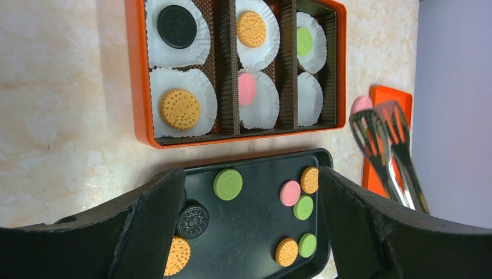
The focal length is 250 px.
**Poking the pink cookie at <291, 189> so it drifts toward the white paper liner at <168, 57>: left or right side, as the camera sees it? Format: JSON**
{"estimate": "right"}

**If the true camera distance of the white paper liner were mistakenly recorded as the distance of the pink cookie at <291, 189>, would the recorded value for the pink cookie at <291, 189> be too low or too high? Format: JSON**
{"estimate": "too low"}

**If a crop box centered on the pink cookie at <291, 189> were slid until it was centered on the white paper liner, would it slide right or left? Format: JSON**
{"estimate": "left"}

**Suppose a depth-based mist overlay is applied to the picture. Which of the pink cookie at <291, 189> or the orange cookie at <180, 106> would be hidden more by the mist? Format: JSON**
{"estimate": "the pink cookie"}

